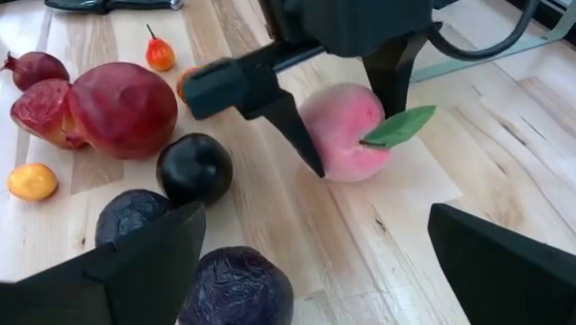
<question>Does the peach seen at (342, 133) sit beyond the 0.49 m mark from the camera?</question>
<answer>no</answer>
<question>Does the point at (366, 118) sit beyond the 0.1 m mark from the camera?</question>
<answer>yes</answer>
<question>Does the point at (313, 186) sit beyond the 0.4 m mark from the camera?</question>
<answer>no</answer>
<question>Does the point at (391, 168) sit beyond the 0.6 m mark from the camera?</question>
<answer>no</answer>
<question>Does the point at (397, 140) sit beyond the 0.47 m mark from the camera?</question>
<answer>no</answer>
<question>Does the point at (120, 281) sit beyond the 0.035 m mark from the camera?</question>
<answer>yes</answer>
